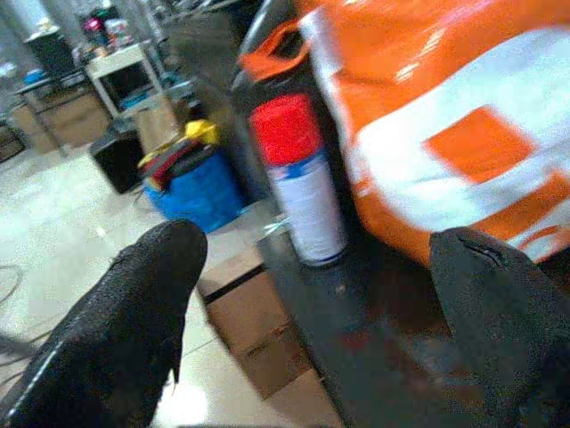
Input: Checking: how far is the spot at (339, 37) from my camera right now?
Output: 259 millimeters
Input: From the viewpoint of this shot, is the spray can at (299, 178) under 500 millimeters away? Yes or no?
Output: yes
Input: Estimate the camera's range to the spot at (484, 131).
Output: 255 millimeters
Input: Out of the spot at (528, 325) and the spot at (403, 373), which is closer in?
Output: the spot at (528, 325)
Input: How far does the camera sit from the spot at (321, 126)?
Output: 371 millimeters
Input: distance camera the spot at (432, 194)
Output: 286 millimeters
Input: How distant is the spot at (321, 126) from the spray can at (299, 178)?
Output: 62 millimeters
